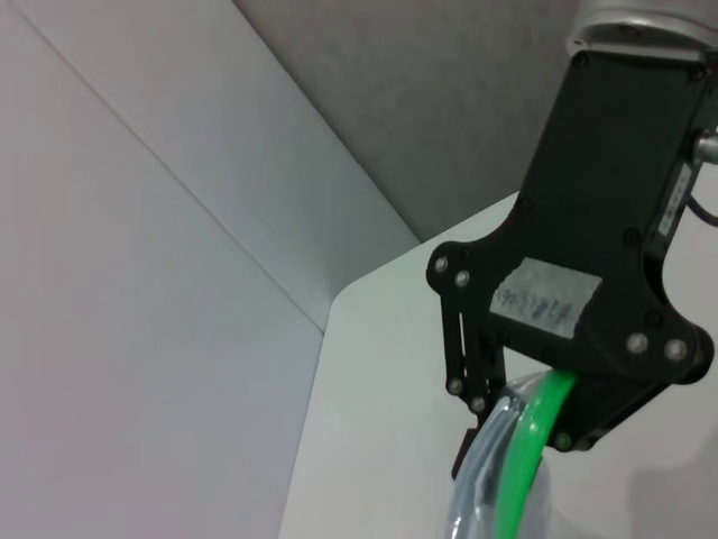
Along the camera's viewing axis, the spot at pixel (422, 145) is 38.8 inches out.
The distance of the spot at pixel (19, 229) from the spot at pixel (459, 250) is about 14.4 inches.
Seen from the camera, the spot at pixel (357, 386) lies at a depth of 23.9 inches.
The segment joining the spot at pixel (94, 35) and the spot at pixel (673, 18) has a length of 22.8 inches.
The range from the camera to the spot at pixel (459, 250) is 7.9 inches.
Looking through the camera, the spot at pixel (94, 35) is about 24.7 inches away.
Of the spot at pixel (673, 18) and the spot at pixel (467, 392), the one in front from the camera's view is the spot at pixel (673, 18).
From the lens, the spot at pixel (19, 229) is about 18.2 inches away.
